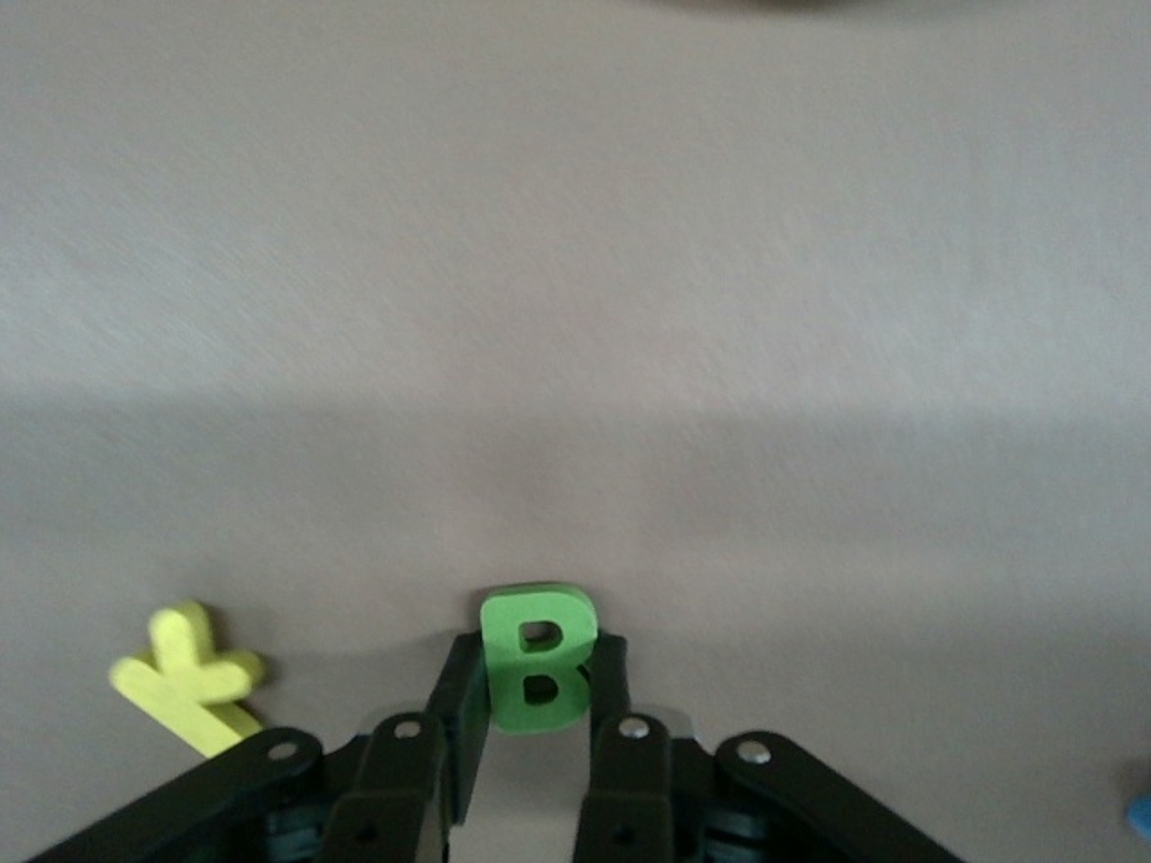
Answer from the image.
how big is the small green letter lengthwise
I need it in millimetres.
33 millimetres
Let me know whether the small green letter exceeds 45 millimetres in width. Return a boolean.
False
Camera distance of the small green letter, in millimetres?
158 millimetres
